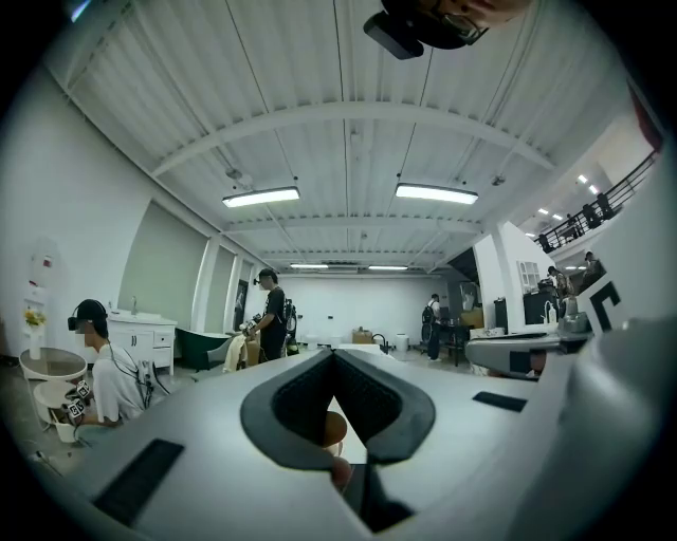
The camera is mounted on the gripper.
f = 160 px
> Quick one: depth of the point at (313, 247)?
Roughly 14.1 ft.
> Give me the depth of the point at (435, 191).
Roughly 5.4 ft.
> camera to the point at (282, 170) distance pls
Roughly 6.0 ft.
